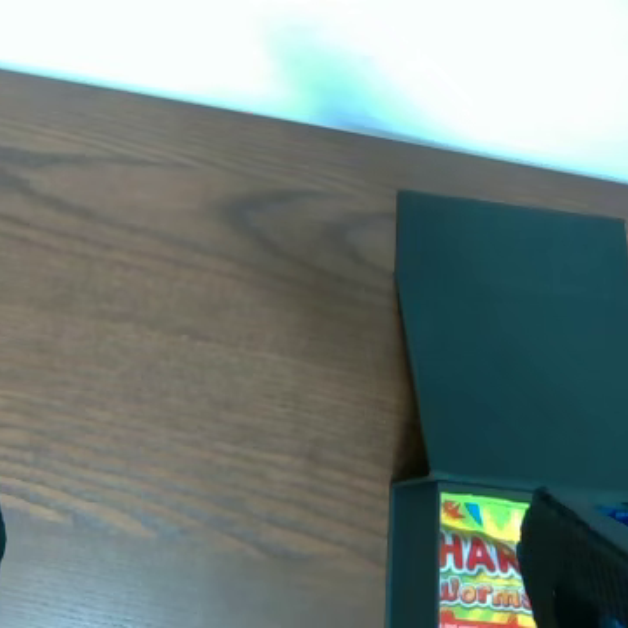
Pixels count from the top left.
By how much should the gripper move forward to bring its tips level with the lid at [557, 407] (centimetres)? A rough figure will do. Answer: 24 cm
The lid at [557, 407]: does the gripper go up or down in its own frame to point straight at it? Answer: down
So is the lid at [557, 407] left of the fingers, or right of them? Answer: right
